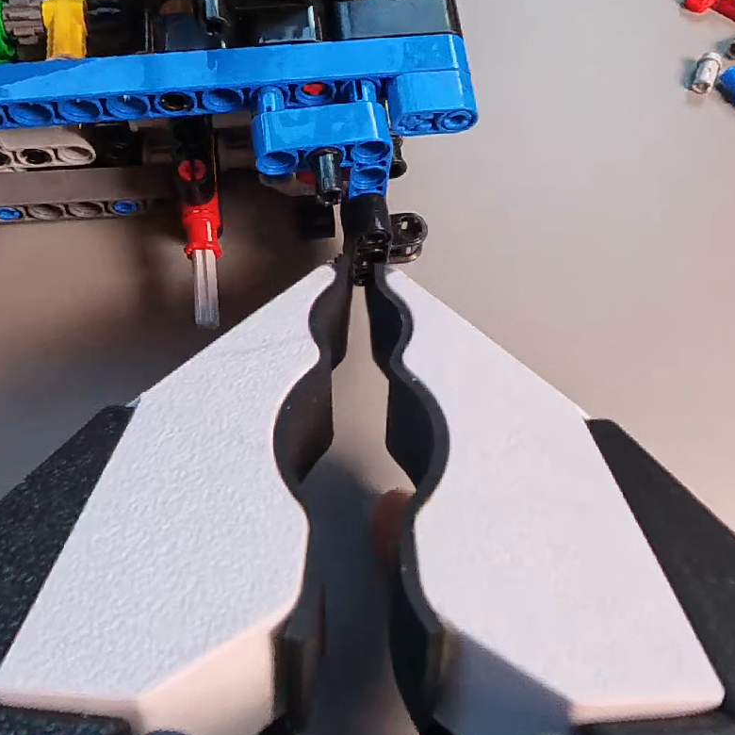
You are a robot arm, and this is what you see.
Pixel (539, 510) is how far from the camera, in centimetres? No need to be exact. -> About 8 cm
What's the distance from my viewpoint to pixel (270, 451), in centimetres? No need to be exact. -> About 9 cm
Is pixel (33, 54) more remote from the camera than pixel (278, 504)? True or false? -> True
Give me the depth of pixel (316, 302). Answer in centimetres. No need to be exact. -> About 12 cm
Estimate the camera's range to pixel (189, 595). Answer in centimetres. No need to be exact. -> About 7 cm
Tell me how far into the scene pixel (15, 236) sits, measured from the camera. Answer in centimetres. No need to be exact. -> About 17 cm
what is distance between pixel (15, 236) and pixel (316, 302)
Answer in centimetres. No need to be exact. -> About 9 cm
